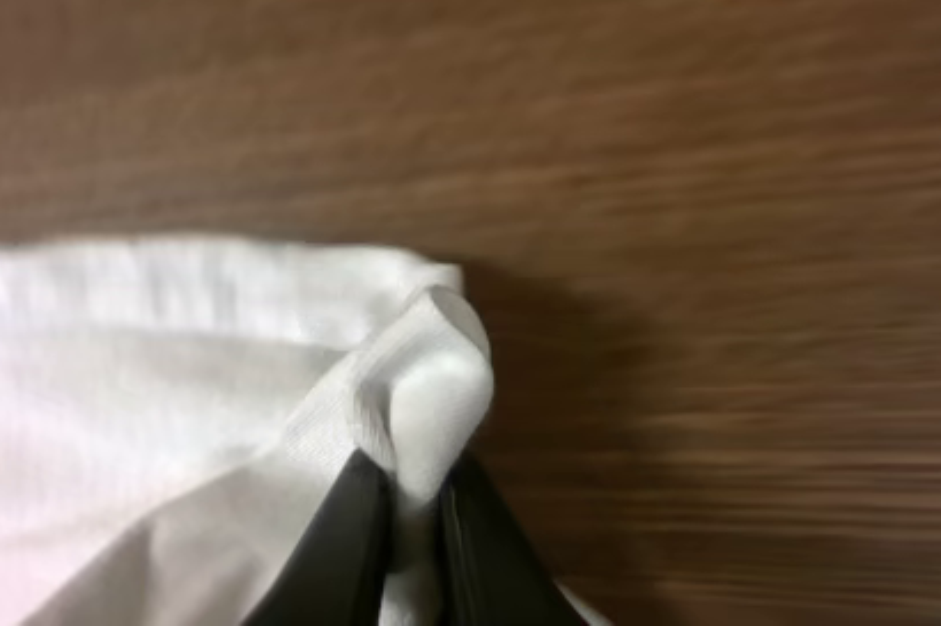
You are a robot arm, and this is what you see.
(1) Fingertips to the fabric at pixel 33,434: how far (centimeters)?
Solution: Around 8.3 centimeters.
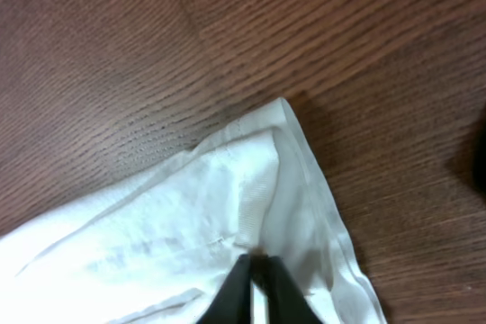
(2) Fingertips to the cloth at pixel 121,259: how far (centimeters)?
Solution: Around 9.2 centimeters.
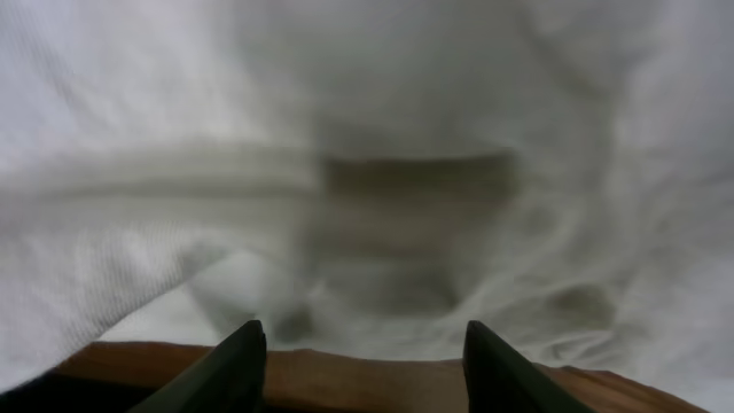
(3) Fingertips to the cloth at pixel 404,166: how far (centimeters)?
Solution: Around 4.7 centimeters.
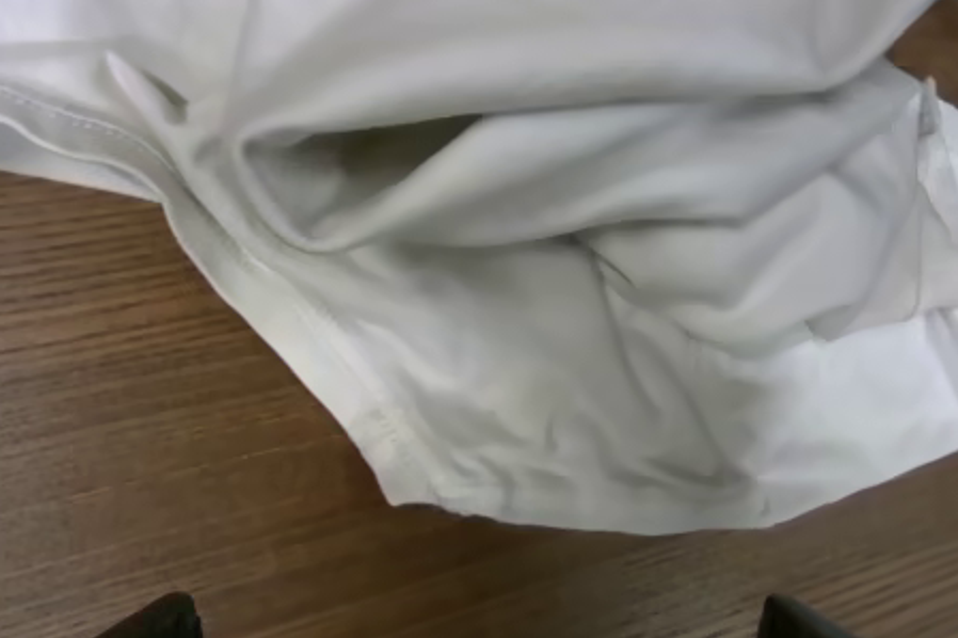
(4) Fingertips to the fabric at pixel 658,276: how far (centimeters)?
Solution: Around 15.2 centimeters.
